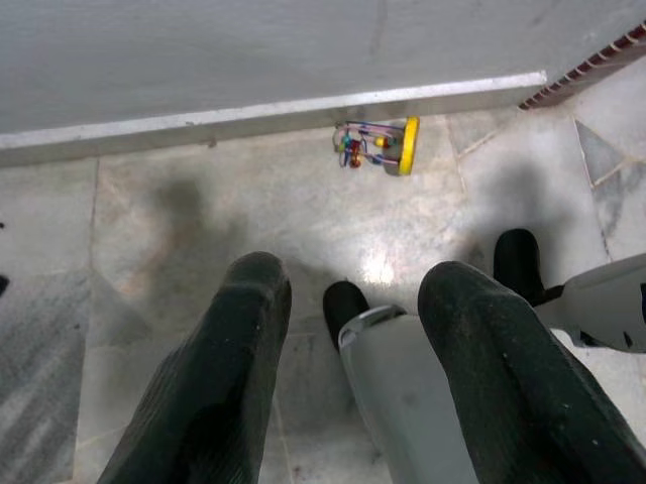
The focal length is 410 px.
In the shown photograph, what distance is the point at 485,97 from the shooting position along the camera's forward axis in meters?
0.595

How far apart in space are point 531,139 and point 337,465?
59.8 cm

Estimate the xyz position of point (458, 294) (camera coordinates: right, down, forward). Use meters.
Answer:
(0.027, 0.011, 0.083)

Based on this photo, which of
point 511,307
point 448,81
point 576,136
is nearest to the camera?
point 511,307

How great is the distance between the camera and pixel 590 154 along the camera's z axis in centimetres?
66.0

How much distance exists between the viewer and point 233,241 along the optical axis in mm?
635

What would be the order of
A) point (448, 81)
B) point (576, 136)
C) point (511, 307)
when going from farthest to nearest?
point (576, 136) → point (448, 81) → point (511, 307)

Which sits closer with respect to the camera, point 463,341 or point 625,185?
point 463,341

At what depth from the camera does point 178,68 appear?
0.410 m

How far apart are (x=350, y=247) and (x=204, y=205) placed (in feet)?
0.772

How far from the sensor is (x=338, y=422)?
2.080ft

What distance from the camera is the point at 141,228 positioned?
62.9cm

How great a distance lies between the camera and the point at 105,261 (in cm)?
62.6

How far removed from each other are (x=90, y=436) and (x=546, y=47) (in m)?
0.824

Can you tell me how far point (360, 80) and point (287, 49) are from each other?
0.127 meters

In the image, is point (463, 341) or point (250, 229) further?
point (250, 229)

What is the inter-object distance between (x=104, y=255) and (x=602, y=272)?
65.2 cm

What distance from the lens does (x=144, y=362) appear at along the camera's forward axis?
24.74 inches

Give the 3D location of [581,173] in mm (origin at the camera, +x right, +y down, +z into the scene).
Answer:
(413, -110, 659)

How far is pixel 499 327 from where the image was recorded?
6.8cm

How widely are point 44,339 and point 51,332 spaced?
0.58 inches

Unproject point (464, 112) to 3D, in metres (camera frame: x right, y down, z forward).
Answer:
(0.219, -0.206, 0.649)
